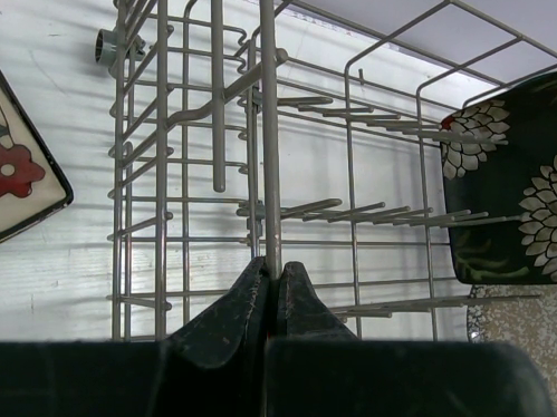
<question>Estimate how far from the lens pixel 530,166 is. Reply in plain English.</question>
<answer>Maybe 41.8cm.</answer>
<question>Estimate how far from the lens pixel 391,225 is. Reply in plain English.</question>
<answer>Maybe 49.2cm.</answer>
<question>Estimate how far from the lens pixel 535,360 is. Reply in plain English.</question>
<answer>Maybe 45.6cm.</answer>
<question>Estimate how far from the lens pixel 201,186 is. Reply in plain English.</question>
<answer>Maybe 37.5cm.</answer>
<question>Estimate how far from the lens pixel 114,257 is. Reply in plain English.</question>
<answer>Maybe 31.3cm.</answer>
